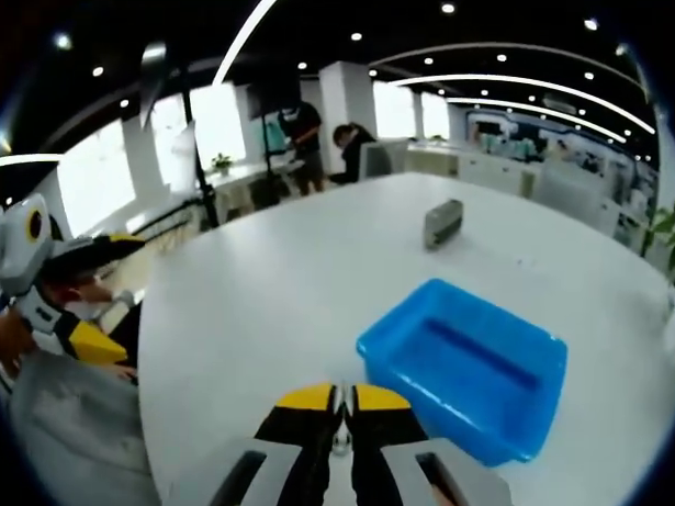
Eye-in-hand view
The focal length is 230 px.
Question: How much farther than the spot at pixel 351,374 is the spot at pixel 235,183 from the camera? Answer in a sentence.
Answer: With the spot at pixel 351,374 set to zero depth, the spot at pixel 235,183 sits at 165.9 cm.

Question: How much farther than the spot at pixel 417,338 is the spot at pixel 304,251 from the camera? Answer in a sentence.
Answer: With the spot at pixel 417,338 set to zero depth, the spot at pixel 304,251 sits at 20.5 cm.

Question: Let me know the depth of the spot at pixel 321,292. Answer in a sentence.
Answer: The spot at pixel 321,292 has a depth from the camera of 32.1 cm.

